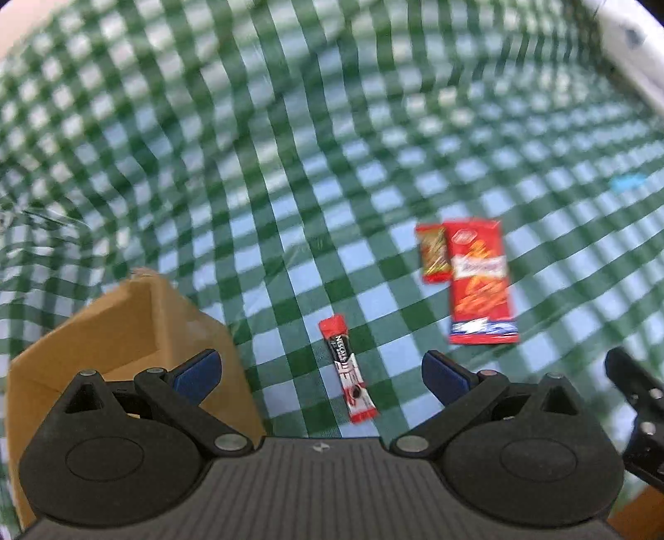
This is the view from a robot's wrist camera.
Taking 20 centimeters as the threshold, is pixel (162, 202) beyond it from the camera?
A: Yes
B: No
A
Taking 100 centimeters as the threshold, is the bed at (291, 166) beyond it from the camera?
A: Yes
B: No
B
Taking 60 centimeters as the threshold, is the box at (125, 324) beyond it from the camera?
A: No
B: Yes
A
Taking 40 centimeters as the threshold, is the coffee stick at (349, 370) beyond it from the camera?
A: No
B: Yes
A
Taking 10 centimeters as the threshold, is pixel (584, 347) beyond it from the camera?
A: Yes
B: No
A
